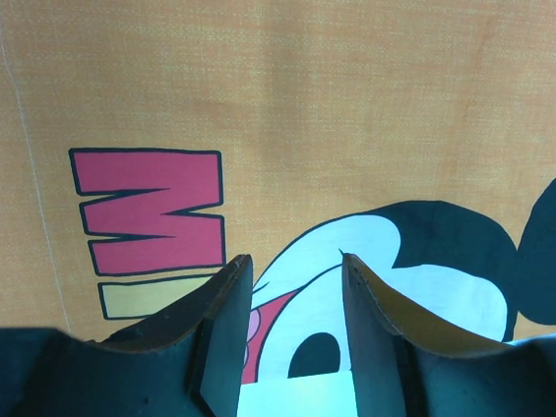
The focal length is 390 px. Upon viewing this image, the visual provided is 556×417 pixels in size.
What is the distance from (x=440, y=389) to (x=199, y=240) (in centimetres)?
19.1

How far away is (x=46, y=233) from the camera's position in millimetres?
207

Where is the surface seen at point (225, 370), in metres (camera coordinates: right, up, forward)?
(-0.014, -0.042, 0.100)

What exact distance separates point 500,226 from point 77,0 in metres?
0.291

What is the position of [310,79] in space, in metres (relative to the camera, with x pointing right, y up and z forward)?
(0.017, 0.068, 0.203)

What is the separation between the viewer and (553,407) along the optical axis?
1.21 inches

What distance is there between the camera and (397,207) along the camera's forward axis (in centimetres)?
24.7

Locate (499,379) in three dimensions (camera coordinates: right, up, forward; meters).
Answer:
(0.023, -0.018, 0.039)

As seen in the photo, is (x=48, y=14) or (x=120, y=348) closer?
(x=120, y=348)

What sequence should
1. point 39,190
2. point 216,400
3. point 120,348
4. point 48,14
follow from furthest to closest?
1. point 39,190
2. point 48,14
3. point 216,400
4. point 120,348

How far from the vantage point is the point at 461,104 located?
0.227 m

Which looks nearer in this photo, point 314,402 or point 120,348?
point 120,348

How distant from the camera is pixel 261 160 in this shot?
0.708ft

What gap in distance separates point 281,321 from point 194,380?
20.3 centimetres

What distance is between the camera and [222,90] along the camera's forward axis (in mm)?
197

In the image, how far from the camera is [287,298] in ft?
0.856

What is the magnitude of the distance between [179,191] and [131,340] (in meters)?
0.150

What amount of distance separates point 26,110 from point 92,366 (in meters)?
0.180

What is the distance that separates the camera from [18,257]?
0.208 meters

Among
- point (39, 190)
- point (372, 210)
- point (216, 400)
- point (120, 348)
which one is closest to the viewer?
point (120, 348)

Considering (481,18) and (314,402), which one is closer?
(481,18)

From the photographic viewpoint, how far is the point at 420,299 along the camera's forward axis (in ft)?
0.944
